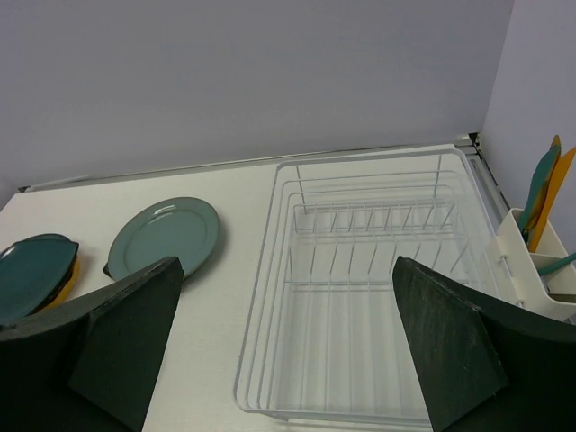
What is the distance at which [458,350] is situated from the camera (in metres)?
0.091

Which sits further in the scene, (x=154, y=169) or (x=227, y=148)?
(x=154, y=169)

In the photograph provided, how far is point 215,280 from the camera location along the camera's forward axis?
614 mm

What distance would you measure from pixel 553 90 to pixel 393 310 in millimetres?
386

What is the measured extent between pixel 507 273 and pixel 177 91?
66.7 cm

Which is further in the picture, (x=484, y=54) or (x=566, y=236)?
(x=484, y=54)

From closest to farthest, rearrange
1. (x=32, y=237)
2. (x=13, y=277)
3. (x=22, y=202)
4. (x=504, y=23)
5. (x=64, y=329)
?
1. (x=64, y=329)
2. (x=504, y=23)
3. (x=13, y=277)
4. (x=32, y=237)
5. (x=22, y=202)

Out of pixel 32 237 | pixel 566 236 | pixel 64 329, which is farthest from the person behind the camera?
pixel 32 237

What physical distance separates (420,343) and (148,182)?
2.730ft

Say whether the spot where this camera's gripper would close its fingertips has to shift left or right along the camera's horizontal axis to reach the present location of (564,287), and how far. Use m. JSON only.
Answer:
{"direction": "right", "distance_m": 0.293}

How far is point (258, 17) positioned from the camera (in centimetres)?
61.8

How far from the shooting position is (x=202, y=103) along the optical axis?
2.471 feet

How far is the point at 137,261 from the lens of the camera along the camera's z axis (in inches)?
25.78

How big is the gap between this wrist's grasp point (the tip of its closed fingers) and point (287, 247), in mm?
487

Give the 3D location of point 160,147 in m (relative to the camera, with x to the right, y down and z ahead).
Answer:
(-0.298, -0.162, 0.849)

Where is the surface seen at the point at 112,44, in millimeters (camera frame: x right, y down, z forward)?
(-329, -324, 668)

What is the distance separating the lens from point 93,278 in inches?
26.40

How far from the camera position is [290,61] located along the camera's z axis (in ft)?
2.216

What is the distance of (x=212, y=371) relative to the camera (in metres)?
0.506

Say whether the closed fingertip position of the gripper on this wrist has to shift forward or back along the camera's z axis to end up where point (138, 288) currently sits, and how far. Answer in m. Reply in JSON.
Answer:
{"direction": "back", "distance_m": 0.040}

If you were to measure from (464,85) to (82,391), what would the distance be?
0.784 metres

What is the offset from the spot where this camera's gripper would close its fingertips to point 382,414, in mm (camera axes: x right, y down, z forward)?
(118, 223, 279)

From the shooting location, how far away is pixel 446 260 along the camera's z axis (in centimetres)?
55.6

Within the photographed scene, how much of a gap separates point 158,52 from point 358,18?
1.235 ft

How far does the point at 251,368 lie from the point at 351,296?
181 millimetres

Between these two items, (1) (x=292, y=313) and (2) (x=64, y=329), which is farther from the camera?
(1) (x=292, y=313)

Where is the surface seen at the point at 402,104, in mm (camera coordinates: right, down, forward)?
(243, -226, 728)
